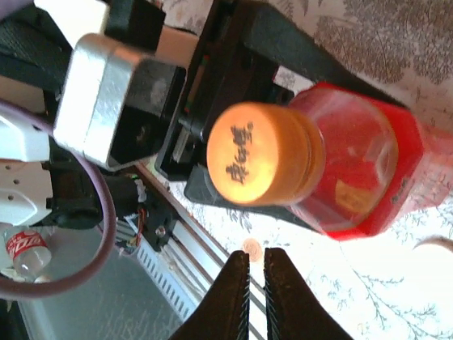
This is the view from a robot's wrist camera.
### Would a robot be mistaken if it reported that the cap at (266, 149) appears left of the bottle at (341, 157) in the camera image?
No.

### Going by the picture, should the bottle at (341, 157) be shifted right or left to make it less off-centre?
Left.

